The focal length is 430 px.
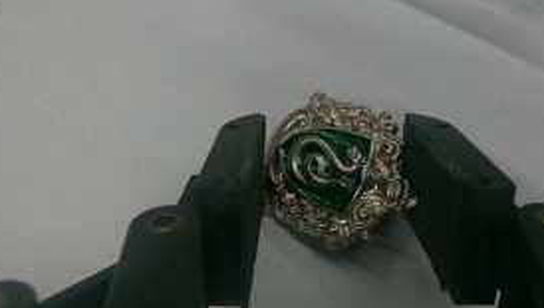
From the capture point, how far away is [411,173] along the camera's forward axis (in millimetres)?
88

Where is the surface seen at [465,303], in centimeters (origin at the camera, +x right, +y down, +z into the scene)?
(3.3, 2.6, 7.4)

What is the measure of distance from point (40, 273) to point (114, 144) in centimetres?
3.6

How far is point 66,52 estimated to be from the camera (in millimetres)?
128

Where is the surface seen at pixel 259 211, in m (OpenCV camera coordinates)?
(-0.002, 0.011, 0.087)

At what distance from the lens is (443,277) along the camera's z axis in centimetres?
7.6

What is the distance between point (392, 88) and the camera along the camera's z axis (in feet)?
0.39

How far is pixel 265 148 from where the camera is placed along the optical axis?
0.10 m

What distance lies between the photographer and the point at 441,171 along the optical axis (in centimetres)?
7.5

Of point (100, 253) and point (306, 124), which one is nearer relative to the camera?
point (306, 124)

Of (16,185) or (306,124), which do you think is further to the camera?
(16,185)

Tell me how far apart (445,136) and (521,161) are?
0.137 feet

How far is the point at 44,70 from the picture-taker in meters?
0.13

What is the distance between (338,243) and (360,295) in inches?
0.69

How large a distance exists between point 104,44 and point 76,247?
58mm

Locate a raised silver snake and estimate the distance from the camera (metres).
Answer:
(320, 142), 0.089 metres

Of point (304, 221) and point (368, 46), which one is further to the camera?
point (368, 46)

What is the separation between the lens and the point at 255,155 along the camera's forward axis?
82 millimetres
